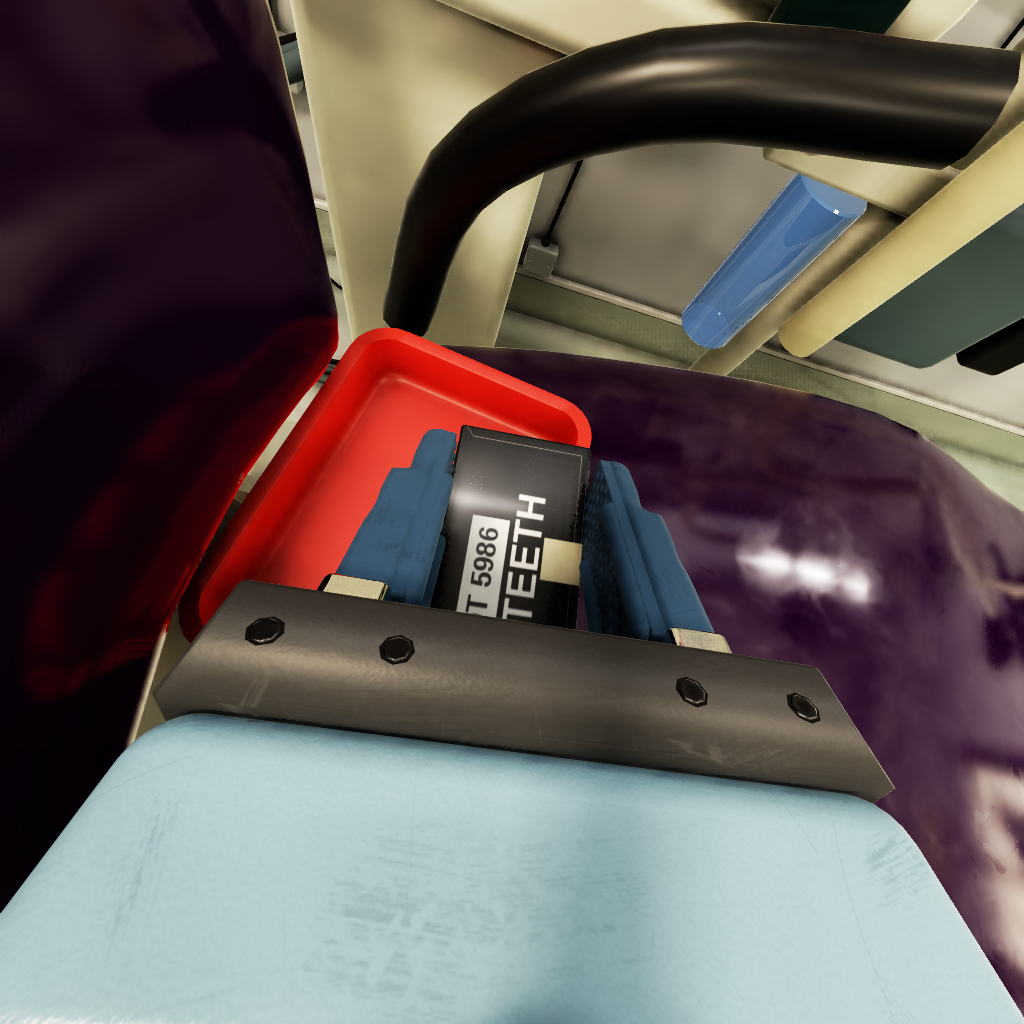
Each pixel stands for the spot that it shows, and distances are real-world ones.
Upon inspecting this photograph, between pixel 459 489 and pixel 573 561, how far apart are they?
4.6cm

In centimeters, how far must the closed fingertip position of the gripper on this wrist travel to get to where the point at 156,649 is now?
17.2

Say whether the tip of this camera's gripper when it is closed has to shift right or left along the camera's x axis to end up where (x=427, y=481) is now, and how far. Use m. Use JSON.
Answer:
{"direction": "left", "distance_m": 0.026}

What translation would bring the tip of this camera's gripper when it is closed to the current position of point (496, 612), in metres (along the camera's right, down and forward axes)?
(-0.008, 0.043, -0.016)

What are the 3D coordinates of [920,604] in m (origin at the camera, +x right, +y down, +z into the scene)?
(0.283, 0.064, 0.298)

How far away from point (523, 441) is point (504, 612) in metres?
0.06

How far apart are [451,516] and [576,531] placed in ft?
0.14

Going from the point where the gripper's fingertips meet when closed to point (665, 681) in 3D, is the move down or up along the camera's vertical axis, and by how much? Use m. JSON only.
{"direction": "down", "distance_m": 0.036}

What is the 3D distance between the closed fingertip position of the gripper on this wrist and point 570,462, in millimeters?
20

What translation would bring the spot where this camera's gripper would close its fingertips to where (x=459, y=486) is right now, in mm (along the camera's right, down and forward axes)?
(-21, 2, -4)

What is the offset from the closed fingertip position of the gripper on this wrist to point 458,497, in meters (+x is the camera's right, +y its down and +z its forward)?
(-0.022, 0.006, -0.006)

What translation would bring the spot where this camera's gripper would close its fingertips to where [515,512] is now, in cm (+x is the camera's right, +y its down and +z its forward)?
(-0.2, 1.1, -0.5)

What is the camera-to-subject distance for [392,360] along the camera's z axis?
29.3cm

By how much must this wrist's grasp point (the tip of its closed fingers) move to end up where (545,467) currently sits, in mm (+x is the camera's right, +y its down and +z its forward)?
(9, -5, 2)

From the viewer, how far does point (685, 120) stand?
204mm

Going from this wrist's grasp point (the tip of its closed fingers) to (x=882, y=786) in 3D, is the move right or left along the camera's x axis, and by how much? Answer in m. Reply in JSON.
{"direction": "right", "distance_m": 0.046}

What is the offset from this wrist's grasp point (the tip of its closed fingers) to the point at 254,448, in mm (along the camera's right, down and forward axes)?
(-129, -20, 57)

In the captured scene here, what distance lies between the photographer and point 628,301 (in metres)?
0.88

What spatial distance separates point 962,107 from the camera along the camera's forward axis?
186mm

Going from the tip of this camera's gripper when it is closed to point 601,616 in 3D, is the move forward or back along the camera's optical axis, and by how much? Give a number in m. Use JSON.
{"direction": "back", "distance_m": 0.036}
